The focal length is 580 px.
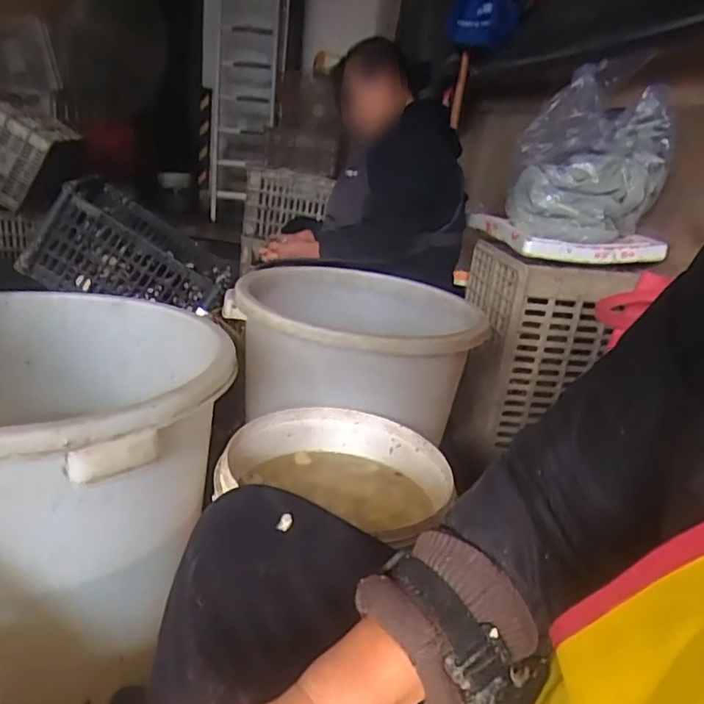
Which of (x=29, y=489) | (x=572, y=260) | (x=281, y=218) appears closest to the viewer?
(x=29, y=489)

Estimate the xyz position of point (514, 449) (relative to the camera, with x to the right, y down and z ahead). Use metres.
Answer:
(0.104, 0.062, 0.374)

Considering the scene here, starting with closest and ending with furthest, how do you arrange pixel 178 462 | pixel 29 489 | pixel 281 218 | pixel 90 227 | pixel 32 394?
pixel 29 489
pixel 178 462
pixel 32 394
pixel 90 227
pixel 281 218

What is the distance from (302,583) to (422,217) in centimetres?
116.1

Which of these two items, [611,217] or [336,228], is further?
[336,228]

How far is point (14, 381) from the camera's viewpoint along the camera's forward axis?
0.865 m

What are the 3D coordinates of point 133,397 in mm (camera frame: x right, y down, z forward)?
(-357, 74, 952)

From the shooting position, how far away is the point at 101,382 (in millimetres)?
921

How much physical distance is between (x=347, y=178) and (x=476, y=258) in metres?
0.425

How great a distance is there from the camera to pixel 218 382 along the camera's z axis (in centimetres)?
66.6

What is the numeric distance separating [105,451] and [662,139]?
122.7cm

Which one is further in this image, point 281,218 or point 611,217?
point 281,218

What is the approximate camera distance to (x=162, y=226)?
1.756m

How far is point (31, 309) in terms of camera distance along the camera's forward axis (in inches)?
33.61

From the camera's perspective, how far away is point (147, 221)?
1.696m

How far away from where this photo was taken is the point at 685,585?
0.589ft

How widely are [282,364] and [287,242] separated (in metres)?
0.629

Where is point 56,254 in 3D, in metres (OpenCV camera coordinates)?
(-0.740, -0.244, 1.460)

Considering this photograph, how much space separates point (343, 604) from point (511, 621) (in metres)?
0.171

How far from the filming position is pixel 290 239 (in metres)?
1.542

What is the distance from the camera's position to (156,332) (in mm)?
868

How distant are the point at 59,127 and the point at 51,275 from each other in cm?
127.8

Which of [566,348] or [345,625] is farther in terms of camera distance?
[566,348]
